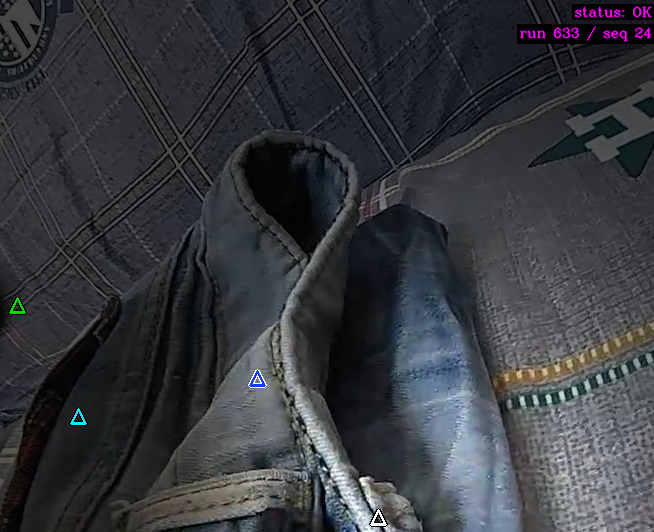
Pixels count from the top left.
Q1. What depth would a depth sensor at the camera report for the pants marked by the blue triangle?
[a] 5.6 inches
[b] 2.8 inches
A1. a

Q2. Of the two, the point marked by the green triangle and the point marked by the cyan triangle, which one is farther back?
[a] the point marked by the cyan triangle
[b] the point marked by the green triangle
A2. b

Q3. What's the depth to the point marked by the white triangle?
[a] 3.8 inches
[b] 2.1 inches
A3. a

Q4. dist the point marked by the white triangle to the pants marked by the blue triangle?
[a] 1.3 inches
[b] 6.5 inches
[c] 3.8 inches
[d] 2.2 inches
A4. d

